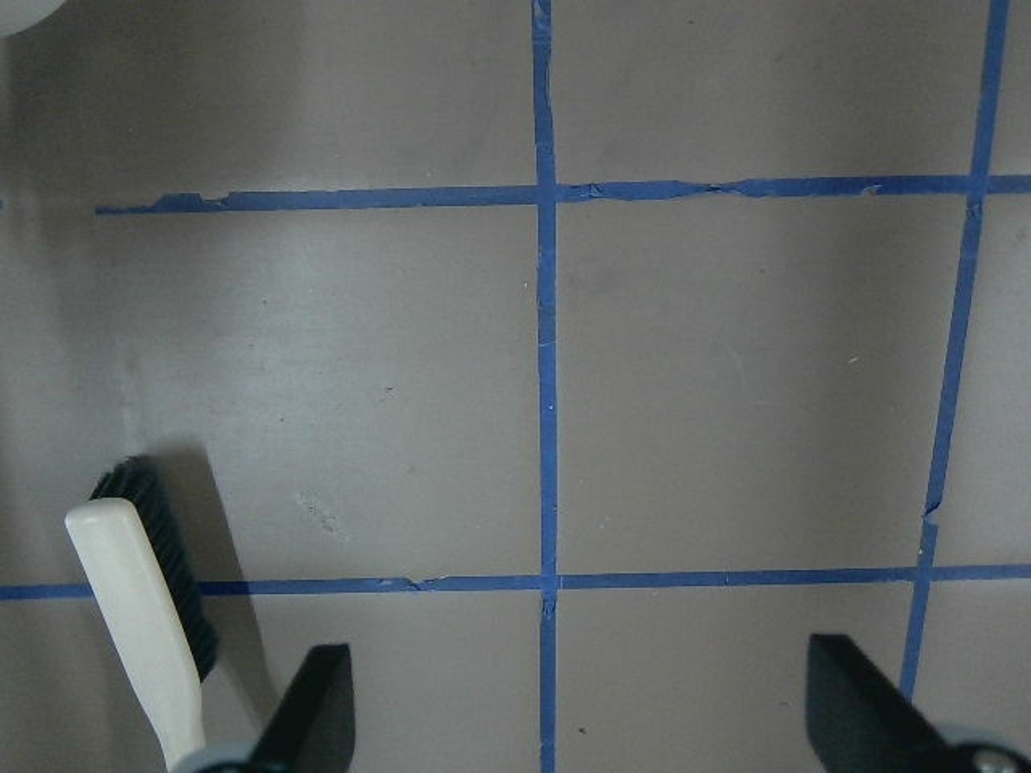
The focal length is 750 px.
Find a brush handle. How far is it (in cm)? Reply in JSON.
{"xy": [113, 546], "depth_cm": 40.7}
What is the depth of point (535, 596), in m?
0.482
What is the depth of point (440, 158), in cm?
40.8
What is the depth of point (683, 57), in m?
0.394
